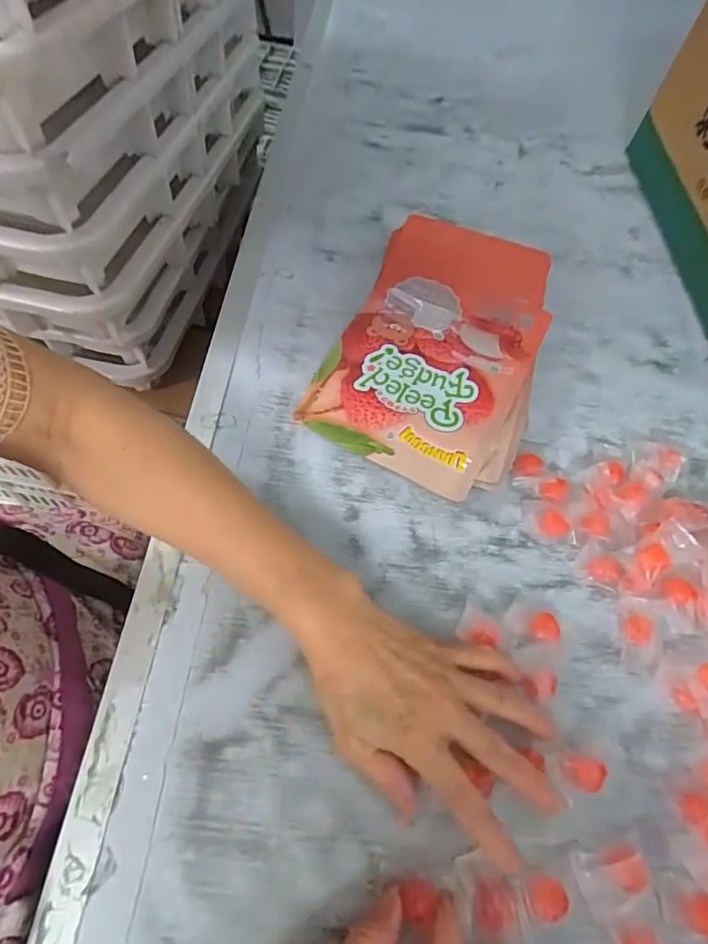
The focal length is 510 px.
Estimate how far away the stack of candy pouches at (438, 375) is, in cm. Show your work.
Opposite edges: (508, 241), (391, 470)
Physical span ~ 24.1 cm
Apparent span = sqrt((508 - 391)**2 + (470 - 241)**2) = 257 px
Depth = focal length * physical span / apparent span = 510 * 24.1 / 257 = 47.8 cm
